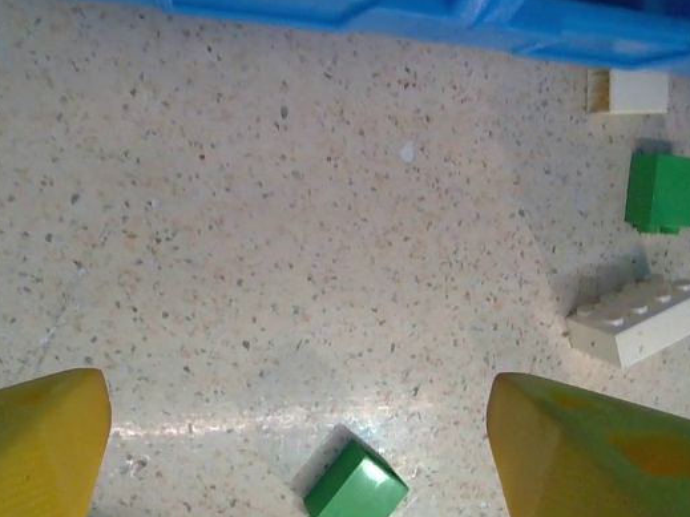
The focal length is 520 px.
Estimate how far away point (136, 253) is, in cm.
21.7
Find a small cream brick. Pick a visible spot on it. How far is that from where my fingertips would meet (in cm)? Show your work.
Where the fingertips would meet: pixel (296, 399), depth ≈ 9.3 cm
Small cream brick: pixel (630, 91), depth ≈ 26.2 cm
Ahead = object depth - fingertip depth = 26.2 - 9.3 = 16.9 cm
Right of the fingertips ≈ 17.3 cm
Down from the fingertips ≈ -9.5 cm
Total distance = sqrt(ahead^2 + right^2 + down^2) = sqrt(16.9^2 + 17.3^2 + (-9.5)^2) = 26.0 cm
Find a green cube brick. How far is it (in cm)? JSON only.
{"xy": [662, 190], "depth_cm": 27.3}
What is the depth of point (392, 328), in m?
0.252
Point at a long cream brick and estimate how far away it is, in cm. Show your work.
Location: (638, 323)
Edges: (624, 285), (656, 352)
Size in the image = sqrt((656 - 624)^2 + (352 - 285)^2) = 74 px
Real size ≈ 3.9 cm
Depth = focal length * real size / size in the image = 520 * 3.9 / 74 = 27.4 cm
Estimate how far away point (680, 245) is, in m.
0.300
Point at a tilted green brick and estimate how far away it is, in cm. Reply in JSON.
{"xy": [354, 489], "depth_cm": 23.6}
